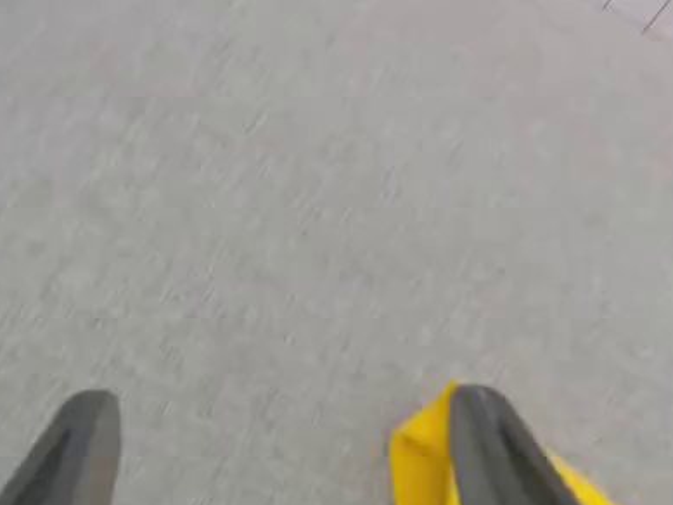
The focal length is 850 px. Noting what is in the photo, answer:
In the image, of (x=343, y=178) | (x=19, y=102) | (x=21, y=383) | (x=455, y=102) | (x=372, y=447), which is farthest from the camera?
(x=455, y=102)

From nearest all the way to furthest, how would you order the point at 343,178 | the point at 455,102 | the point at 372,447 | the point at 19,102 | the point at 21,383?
1. the point at 21,383
2. the point at 372,447
3. the point at 19,102
4. the point at 343,178
5. the point at 455,102

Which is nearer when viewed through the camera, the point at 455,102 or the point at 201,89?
the point at 201,89

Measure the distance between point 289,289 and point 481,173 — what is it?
0.095 meters

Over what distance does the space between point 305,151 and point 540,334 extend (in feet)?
0.307

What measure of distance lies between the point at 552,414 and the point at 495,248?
6.0 centimetres

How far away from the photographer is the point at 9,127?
24.3 cm

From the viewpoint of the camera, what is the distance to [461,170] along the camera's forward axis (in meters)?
0.299

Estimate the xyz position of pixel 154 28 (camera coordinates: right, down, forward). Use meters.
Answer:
(-0.062, -0.075, 0.291)

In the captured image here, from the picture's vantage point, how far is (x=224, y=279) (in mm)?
236

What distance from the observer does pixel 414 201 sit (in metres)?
0.281

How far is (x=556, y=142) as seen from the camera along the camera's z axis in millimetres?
331

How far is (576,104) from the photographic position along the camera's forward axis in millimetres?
355

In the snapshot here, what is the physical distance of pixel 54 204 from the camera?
0.231 metres

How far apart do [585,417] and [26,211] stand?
17.0 cm

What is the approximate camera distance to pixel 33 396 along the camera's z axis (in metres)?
0.195

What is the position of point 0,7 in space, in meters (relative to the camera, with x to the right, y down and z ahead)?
(-0.109, -0.079, 0.274)

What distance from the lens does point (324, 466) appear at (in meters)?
0.212

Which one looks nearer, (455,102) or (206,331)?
(206,331)

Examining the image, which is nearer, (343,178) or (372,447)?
(372,447)

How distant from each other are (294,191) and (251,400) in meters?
0.076

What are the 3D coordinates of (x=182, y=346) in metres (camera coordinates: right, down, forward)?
(-0.040, 0.024, 0.218)
